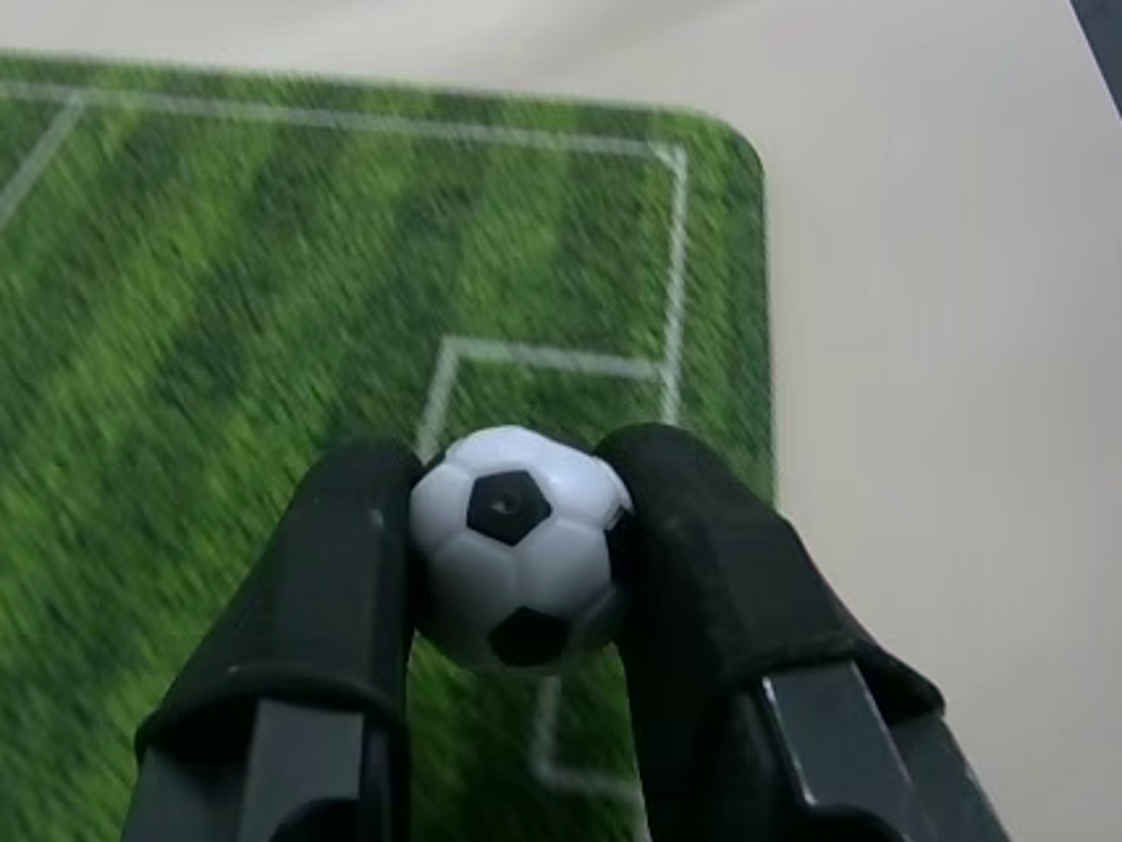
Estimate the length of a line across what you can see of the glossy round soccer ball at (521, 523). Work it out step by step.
Actual size ≈ 2.1 cm
Edge pixels: (521, 428), (521, 672)
Size in the image = 672 - 428 = 244 px
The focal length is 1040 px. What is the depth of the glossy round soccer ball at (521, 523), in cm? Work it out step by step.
Depth = focal length · actual size / size in the image = 1040 · 2.1 / 244 = 9.0 cm
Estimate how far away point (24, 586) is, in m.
0.13
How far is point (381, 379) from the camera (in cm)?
15.1
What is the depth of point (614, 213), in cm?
17.3
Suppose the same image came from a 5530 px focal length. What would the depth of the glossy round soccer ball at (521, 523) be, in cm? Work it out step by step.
Depth = focal length · actual size / size in the image = 5530 · 2.1 / 244 = 47.6 cm
